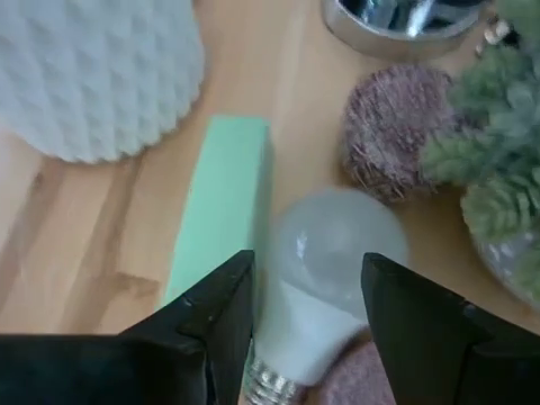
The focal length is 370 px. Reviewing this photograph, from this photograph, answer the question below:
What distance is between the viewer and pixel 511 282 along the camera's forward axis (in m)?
0.15

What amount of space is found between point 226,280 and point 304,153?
128mm

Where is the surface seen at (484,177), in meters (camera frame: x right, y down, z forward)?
(0.071, -0.008, 0.121)

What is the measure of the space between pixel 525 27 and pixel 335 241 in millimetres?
87

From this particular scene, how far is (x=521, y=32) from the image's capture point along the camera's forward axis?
0.353ft

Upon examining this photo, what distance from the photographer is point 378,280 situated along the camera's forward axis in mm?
89

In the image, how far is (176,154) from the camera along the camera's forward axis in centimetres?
20.1

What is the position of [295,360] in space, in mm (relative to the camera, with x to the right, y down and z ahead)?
(9, 59, 134)

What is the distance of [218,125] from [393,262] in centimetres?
10.4

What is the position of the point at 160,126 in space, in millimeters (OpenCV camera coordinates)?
(-59, -41, 196)

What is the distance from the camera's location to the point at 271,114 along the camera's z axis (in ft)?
0.69

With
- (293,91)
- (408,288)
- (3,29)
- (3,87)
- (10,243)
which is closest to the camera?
(408,288)

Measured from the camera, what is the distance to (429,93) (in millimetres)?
159

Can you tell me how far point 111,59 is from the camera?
0.14 meters

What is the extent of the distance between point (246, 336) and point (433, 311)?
4.5 cm

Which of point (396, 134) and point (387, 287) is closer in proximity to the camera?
point (387, 287)

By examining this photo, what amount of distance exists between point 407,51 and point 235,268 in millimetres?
185

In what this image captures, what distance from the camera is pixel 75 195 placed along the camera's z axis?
0.630ft

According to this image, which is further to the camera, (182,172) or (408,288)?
(182,172)

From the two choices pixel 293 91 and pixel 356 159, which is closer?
pixel 356 159

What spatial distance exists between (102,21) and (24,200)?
0.372 ft

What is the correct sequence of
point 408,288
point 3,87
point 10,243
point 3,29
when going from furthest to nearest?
1. point 10,243
2. point 3,87
3. point 3,29
4. point 408,288

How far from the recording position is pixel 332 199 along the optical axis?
5.59 inches
